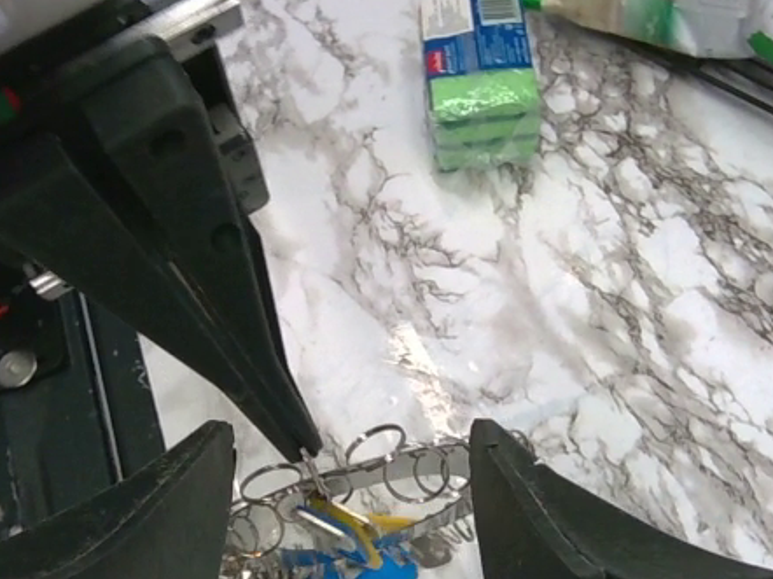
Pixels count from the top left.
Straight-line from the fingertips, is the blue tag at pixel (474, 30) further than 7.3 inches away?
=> Yes
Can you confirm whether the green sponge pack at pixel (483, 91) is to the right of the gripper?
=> Yes
